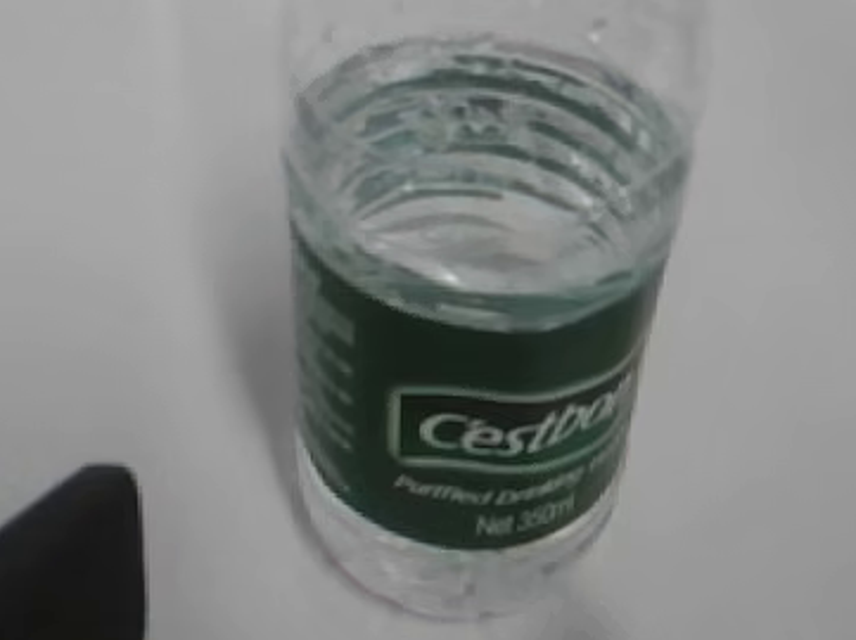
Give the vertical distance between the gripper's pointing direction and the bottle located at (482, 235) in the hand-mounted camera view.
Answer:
16 millimetres up
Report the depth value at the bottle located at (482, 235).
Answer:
153 millimetres
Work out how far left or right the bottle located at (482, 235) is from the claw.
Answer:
7 millimetres to the left
